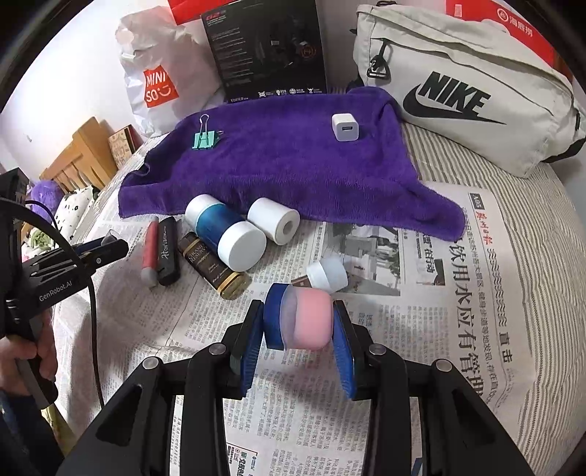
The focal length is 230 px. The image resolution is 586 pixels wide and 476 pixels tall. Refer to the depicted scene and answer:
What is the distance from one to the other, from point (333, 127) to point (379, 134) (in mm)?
56

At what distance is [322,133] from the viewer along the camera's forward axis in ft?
0.858

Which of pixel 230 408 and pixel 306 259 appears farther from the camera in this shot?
pixel 306 259

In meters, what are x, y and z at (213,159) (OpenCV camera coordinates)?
(-0.112, -0.119, 0.269)

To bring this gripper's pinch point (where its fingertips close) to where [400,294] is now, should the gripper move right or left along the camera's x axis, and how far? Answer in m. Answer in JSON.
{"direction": "right", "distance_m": 0.070}

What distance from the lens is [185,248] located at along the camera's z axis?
0.184m

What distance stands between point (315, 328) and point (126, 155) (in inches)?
36.26

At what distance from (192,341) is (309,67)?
0.434 meters

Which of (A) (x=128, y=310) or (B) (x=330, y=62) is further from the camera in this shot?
(B) (x=330, y=62)

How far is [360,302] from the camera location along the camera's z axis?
0.476ft

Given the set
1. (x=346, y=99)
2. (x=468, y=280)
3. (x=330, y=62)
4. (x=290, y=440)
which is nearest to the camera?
(x=290, y=440)

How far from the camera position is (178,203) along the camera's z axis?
21.2cm

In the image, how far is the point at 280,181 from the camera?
16.9cm

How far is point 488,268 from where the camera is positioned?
5.28 inches

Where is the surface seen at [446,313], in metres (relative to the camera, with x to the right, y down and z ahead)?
(0.103, 0.044, 0.127)

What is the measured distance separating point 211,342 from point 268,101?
33.1 centimetres

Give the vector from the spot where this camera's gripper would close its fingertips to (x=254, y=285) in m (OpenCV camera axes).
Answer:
(-0.033, -0.009, 0.036)

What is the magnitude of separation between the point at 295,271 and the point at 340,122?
0.180 m

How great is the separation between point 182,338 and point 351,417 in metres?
0.129

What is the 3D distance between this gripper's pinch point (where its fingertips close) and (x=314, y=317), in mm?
26

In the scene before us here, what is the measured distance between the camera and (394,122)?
20.9 cm

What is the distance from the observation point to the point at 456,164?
209 millimetres

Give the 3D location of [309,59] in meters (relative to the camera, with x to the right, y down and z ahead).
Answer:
(0.021, -0.331, 0.290)

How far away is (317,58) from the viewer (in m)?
0.286

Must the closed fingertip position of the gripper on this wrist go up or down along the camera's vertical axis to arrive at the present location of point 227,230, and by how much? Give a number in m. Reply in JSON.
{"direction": "up", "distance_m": 0.049}

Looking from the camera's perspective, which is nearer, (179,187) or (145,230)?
(179,187)

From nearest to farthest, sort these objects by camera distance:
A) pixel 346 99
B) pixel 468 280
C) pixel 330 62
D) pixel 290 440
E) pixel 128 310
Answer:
1. pixel 290 440
2. pixel 468 280
3. pixel 128 310
4. pixel 346 99
5. pixel 330 62
